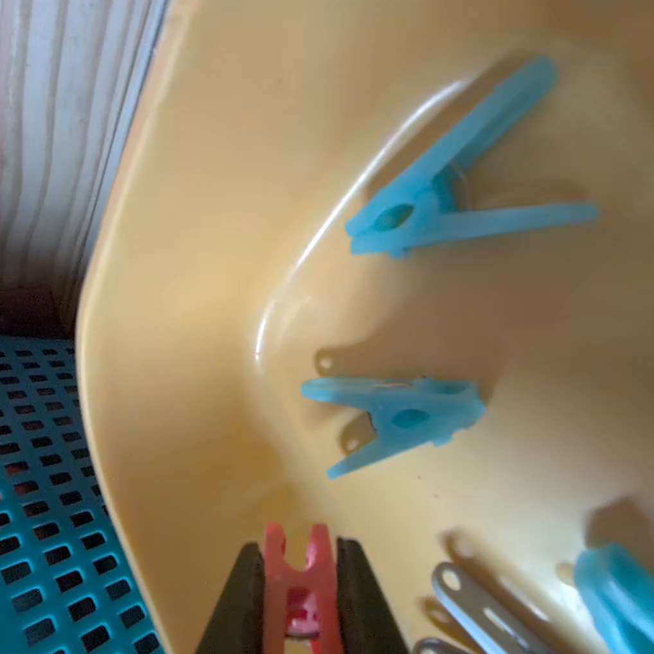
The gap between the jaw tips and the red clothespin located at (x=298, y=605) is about 1.4 centimeters.
